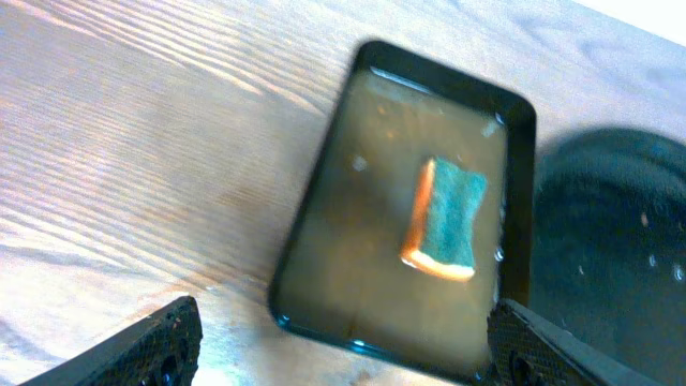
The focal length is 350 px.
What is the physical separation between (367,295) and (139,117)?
0.24 meters

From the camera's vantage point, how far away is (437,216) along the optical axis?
28.0 cm

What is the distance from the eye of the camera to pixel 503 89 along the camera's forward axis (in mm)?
335

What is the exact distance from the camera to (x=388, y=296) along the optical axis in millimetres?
273

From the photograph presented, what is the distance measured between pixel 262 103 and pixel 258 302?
17.5cm

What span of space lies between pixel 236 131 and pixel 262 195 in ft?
0.21

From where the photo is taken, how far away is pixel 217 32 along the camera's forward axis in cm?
33.7

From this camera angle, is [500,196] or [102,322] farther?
[500,196]

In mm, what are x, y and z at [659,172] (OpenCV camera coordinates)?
(352, -24, 387)

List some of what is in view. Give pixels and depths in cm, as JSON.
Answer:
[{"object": "sponge", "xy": [447, 218], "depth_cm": 28.1}, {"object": "pan", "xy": [354, 247], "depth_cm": 28.3}]

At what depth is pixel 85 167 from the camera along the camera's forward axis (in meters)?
0.26

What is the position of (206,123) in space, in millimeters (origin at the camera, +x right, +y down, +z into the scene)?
(-120, -60, 298)

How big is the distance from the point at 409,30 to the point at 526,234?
0.26 m

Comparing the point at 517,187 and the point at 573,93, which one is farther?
the point at 573,93

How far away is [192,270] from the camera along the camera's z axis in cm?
25.1

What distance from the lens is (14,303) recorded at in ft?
0.72

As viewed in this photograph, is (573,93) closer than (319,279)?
No

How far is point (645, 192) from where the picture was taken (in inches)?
14.64
